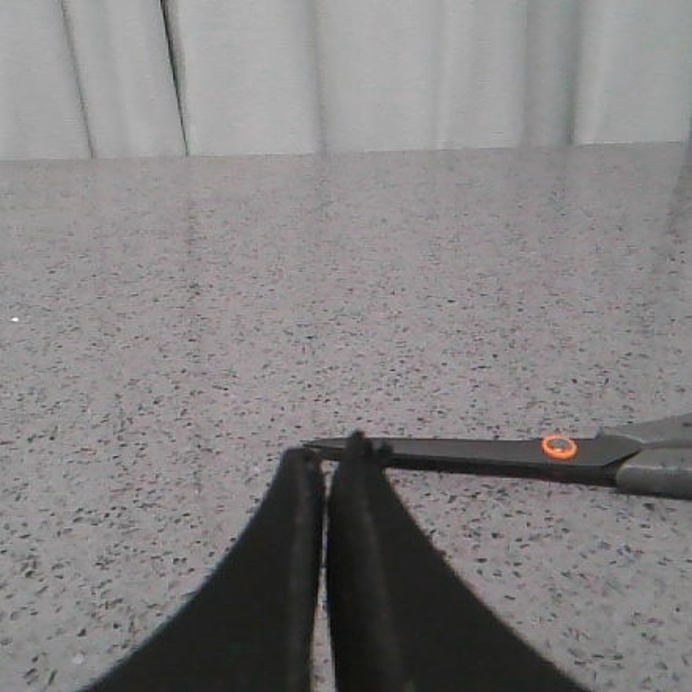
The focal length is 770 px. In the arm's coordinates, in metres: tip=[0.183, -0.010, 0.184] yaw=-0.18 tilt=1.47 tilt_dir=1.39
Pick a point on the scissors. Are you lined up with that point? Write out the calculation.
Scissors: at (642, 464)
Where the gripper would land, going straight down: below the picture
Offset right in the picture ~ 0.097 m
Offset up in the picture ~ 0.100 m
Picture right, in the arm's axes = (cos(yaw), sin(yaw)) = (cos(-0.18), sin(-0.18)) = (0.984, -0.179)
Picture up, in the arm's axes = (-sin(yaw), cos(yaw)) = (0.179, 0.984)
Move = offset right * picture right + offset up * picture up = 0.097 * (0.984, -0.179) + 0.100 * (0.179, 0.984) = (0.113, 0.081) m
Goal = tip + move = (0.183, -0.010) + (0.113, 0.081) = (0.296, 0.071) m
Distance to move = sqrt(0.113**2 + 0.081**2) = 0.139 m
Lined up (within 0.02 m)? 0.139 >= 0.02, so no
